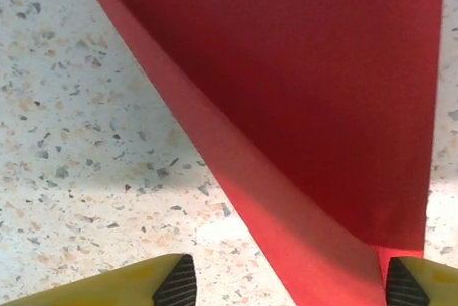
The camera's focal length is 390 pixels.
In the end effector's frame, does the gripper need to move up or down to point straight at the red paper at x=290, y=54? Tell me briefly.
The gripper should go up.

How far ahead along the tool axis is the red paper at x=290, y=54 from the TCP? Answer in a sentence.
Along where the gripper points, the separation between its tips and the red paper at x=290, y=54 is 28 millimeters.

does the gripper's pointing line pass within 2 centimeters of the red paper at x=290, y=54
No.

